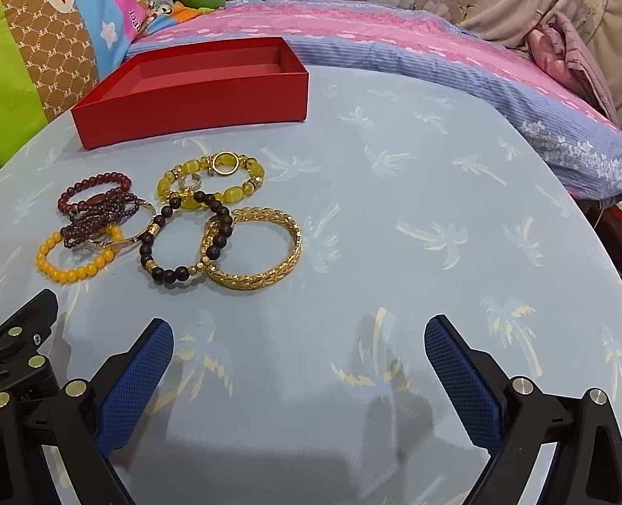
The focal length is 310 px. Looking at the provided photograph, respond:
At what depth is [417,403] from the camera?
0.125 m

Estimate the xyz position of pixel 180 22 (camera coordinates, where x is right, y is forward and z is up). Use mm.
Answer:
(-351, 626, 624)

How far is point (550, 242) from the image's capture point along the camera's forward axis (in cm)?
19.9

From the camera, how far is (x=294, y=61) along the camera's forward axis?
310 mm

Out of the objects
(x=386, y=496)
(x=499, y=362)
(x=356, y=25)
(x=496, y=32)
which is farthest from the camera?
(x=496, y=32)

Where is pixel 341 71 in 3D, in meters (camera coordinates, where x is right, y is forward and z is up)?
(0.049, 0.419, 0.274)

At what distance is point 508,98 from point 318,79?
37.0 cm

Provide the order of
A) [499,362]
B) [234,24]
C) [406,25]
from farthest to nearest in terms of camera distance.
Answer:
[406,25] > [234,24] > [499,362]

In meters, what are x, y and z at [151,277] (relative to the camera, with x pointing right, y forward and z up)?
(-0.091, 0.162, -0.015)

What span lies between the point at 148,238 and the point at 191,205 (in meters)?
0.038

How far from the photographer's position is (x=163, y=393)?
0.121 metres

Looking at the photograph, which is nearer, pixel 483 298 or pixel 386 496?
pixel 386 496

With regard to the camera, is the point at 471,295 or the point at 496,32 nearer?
the point at 471,295

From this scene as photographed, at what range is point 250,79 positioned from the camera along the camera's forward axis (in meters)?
0.244

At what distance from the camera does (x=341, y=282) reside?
6.62 inches

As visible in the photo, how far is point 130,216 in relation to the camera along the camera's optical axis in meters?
0.193

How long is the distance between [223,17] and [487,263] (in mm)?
867

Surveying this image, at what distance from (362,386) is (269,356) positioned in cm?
4.5

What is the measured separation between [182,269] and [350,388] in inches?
4.03

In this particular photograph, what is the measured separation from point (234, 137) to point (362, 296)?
0.615ft

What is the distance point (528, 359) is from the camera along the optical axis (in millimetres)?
137

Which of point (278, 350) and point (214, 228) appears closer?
point (278, 350)

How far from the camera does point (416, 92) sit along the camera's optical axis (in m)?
0.382
